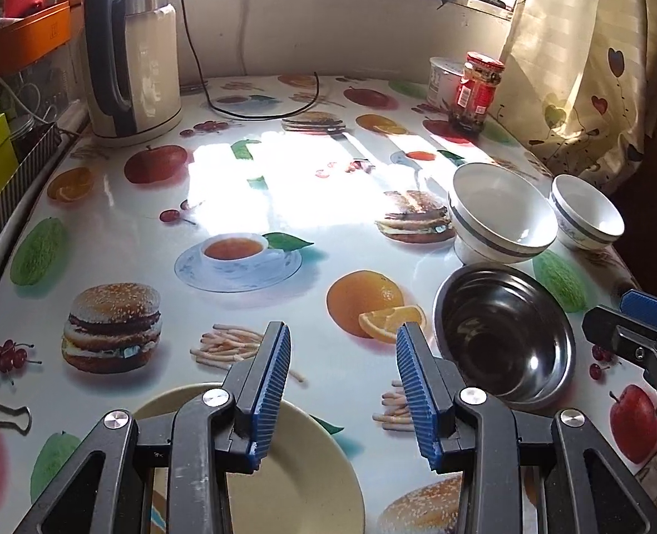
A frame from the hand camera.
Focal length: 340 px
1. camera to the steel bowl @ (504, 333) distance pls
I need it in inches.
10.4 inches
2. quick q: the worktop @ (243, 183) under 6 inches from the cam? (yes/no)
no
3. which of the spot at pixel (357, 354) and the cream plates @ (304, 501) does the camera see from farther away
the spot at pixel (357, 354)
